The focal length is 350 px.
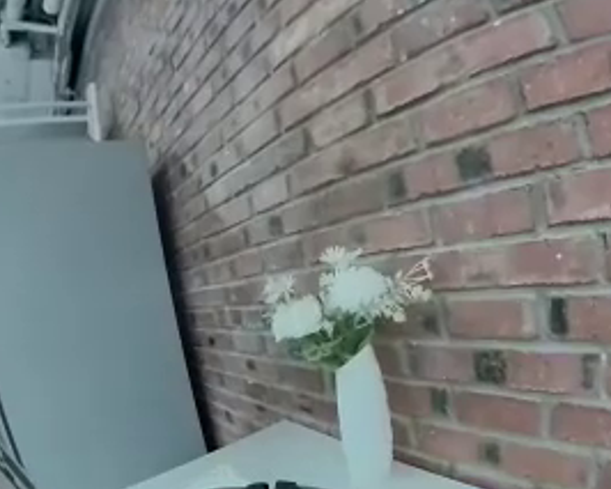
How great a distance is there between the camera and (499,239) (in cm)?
36.1

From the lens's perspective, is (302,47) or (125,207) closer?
(302,47)

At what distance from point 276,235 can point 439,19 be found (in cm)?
42.1

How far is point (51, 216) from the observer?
2.335 ft

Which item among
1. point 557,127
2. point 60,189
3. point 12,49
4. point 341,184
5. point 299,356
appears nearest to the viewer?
point 557,127

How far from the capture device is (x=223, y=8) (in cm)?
69.0

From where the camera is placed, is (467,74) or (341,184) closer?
(467,74)

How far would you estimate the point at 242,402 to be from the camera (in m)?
0.80

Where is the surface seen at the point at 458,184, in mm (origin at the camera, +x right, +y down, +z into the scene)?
(175, -72, 392)

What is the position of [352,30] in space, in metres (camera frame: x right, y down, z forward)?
(0.069, -0.305, 0.473)

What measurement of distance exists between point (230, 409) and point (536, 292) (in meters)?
0.80

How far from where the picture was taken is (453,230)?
40.0 cm

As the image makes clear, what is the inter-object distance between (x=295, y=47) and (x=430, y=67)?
25.4cm

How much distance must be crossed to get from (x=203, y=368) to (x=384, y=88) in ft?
2.80

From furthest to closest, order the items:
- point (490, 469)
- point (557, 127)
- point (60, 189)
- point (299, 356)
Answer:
point (60, 189) > point (299, 356) > point (490, 469) > point (557, 127)

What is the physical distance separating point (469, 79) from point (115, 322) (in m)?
0.85

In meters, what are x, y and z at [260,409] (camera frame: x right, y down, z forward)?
(-0.102, 0.385, 0.743)

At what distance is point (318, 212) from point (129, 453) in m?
0.77

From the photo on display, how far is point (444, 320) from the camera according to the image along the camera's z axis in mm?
413

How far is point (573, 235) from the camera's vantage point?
30.4 cm

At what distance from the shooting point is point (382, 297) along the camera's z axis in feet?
1.26

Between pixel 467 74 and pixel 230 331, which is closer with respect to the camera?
pixel 467 74

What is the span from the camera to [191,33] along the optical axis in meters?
0.80
